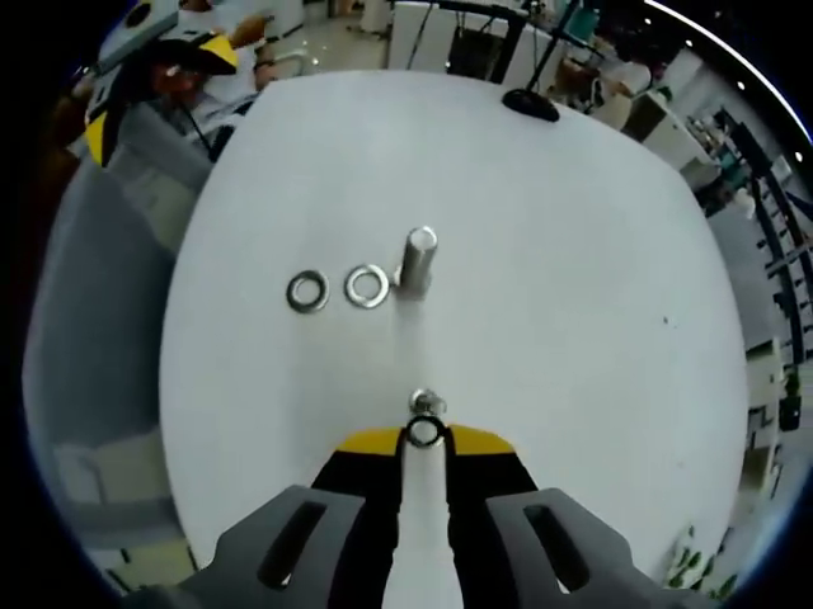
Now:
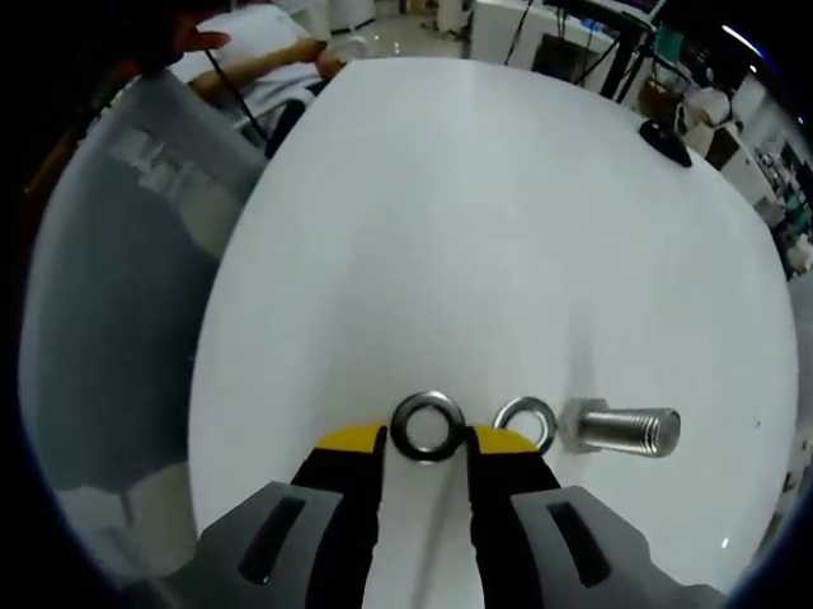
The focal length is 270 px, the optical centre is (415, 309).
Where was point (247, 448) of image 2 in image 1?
[203, 332]
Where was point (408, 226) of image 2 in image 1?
[298, 188]
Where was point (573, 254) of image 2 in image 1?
[403, 187]
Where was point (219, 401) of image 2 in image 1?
[187, 309]
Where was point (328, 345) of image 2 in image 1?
[253, 256]
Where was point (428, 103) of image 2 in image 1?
[320, 111]
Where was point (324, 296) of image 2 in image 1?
[251, 232]
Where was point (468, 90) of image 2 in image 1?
[351, 96]
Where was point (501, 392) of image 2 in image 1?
[349, 264]
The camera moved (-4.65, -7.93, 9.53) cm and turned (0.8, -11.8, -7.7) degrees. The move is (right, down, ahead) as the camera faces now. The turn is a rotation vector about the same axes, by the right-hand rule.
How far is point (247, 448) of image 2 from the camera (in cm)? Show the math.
Match in image 1: (203, 332)
Lens distortion: too large to triangulate
Estimated depth ≈ 11.7 cm
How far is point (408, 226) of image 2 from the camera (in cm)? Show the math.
Match in image 1: (298, 188)
Lens distortion: too large to triangulate
Estimated depth ≈ 15.7 cm
